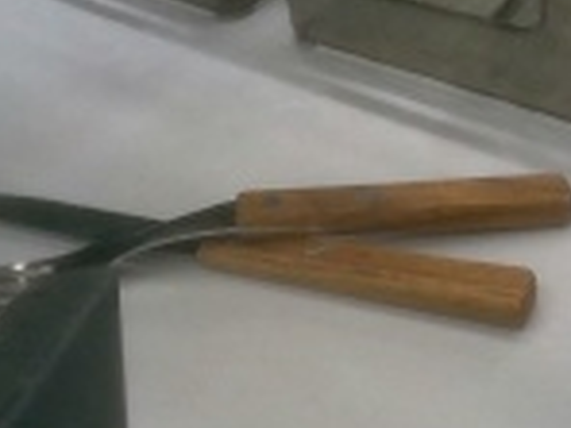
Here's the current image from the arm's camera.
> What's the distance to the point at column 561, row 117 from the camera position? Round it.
11 in.
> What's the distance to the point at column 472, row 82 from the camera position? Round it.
12 in.
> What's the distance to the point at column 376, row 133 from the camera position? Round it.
12 in.
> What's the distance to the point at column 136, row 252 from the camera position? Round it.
10 in.
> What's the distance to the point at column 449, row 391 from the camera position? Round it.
8 in.
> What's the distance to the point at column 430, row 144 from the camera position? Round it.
11 in.
